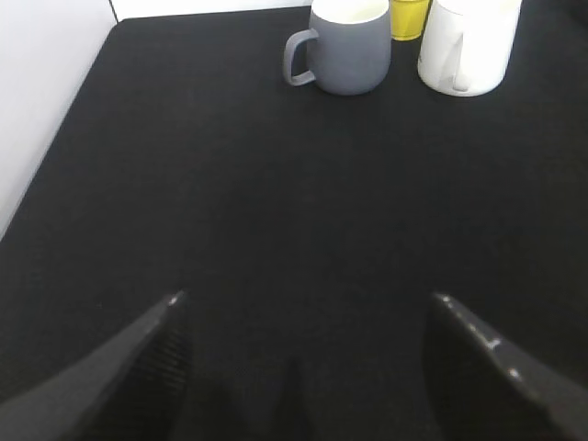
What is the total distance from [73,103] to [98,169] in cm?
12.4

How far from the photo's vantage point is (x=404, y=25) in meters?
0.539

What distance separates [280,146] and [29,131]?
0.858ft

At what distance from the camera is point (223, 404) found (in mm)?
276

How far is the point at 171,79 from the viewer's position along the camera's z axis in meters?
0.521

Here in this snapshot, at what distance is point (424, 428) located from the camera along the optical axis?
10.25 inches

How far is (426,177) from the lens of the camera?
0.393m

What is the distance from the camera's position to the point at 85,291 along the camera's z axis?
0.335 meters

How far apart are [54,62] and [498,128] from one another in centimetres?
47.6

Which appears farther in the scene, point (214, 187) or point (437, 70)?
point (437, 70)

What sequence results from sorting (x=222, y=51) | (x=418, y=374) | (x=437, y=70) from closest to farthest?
1. (x=418, y=374)
2. (x=437, y=70)
3. (x=222, y=51)

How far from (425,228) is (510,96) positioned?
20.3 cm

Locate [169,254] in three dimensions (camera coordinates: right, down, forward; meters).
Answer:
(-0.097, 0.038, 0.354)

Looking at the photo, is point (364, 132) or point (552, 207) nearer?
point (552, 207)

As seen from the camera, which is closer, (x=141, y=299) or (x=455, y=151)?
(x=141, y=299)

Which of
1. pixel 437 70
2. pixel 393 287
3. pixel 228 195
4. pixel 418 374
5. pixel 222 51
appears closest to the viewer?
pixel 418 374

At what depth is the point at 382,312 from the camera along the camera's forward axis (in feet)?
1.015

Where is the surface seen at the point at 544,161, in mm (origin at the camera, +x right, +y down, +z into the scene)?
(219, -39, 398)

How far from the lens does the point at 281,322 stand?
30.9cm

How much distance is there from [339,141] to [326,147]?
0.016 metres

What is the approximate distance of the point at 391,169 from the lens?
0.402 metres

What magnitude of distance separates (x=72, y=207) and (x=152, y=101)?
15.7 cm

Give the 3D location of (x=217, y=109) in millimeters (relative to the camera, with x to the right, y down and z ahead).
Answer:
(-81, -101, 478)
